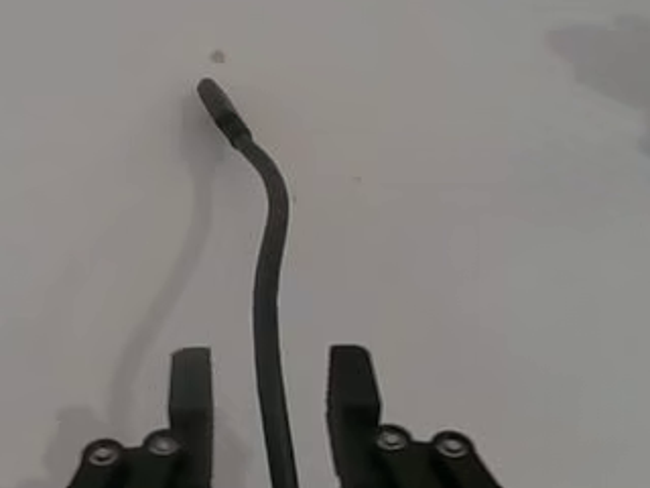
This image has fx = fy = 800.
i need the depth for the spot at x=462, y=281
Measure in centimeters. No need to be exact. approximately 23 centimeters
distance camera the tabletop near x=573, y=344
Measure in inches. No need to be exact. approximately 9 inches
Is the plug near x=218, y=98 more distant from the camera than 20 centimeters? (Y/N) Y
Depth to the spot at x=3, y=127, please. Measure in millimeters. approximately 260 millimeters
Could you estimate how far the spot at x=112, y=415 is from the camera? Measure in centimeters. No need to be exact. approximately 21 centimeters
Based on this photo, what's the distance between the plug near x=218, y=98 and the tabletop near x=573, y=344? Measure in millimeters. approximately 133 millimeters
